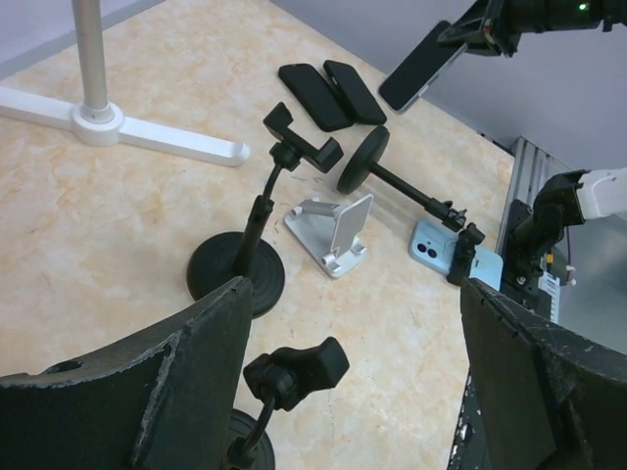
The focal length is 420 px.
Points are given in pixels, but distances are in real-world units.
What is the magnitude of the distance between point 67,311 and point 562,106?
896 millimetres

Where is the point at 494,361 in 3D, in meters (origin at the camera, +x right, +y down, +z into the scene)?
(0.049, 0.034, 0.109)

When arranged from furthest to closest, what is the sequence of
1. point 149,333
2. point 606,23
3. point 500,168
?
point 500,168
point 606,23
point 149,333

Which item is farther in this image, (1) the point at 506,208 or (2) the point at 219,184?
(1) the point at 506,208

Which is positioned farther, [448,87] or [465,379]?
[448,87]

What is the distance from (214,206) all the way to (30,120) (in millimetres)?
236

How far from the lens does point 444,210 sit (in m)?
0.58

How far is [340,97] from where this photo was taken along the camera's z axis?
750 millimetres

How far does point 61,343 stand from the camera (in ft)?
1.39

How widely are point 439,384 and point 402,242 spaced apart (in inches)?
8.20

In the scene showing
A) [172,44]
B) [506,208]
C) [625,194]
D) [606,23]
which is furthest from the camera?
[506,208]

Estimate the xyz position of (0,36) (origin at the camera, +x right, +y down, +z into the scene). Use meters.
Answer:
(-0.400, -0.255, 0.581)

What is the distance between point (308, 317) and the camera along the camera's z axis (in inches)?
20.23

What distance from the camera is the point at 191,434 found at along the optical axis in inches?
3.83

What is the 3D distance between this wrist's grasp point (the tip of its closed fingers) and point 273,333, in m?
0.36

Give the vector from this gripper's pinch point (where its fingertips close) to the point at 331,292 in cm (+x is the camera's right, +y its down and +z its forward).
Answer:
(0.9, 5.4, 39.4)

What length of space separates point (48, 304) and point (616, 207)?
27.32 inches

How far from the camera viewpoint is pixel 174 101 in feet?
2.08

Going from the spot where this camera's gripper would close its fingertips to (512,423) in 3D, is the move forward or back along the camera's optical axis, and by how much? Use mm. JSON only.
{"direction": "back", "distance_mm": 53}

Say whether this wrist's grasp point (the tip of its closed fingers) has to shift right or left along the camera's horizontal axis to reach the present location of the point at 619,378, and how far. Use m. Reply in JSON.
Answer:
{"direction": "right", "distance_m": 0.032}

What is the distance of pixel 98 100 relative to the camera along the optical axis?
20.37 inches

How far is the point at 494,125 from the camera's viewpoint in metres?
0.90

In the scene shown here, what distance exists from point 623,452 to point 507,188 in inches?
31.60

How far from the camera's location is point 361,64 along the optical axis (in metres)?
0.84

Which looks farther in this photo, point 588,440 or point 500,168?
point 500,168

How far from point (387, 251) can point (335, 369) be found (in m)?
0.36

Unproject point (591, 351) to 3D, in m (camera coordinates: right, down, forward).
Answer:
(0.056, 0.024, 0.080)
